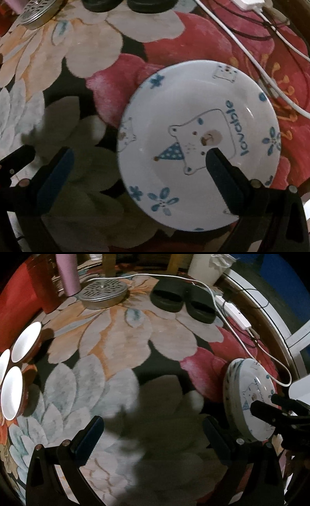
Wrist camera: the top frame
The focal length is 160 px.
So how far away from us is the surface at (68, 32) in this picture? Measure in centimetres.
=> Approx. 23.7 cm.
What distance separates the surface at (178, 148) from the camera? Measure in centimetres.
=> Approx. 17.7 cm.
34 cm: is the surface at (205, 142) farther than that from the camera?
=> No.
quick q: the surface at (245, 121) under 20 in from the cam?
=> Yes.
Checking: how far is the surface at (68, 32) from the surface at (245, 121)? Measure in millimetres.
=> Approx. 341 mm.
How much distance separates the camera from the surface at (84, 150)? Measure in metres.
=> Approx. 0.209 m.
